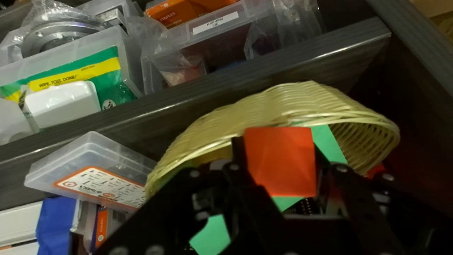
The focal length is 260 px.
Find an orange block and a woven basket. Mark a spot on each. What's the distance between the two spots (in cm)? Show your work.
Orange block: at (279, 146), depth ≈ 14.8 cm
Woven basket: at (307, 103), depth ≈ 19.3 cm
Difference across the image ≈ 4.1 cm
Depth difference = 19.3 − 14.8 = 4.5 cm
Distance = √(difference across the image² + depth difference²) = √(4.1² + 4.5²) = 6.1 cm
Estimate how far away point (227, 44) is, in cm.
44.7
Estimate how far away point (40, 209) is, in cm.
33.9
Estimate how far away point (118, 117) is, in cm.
25.4
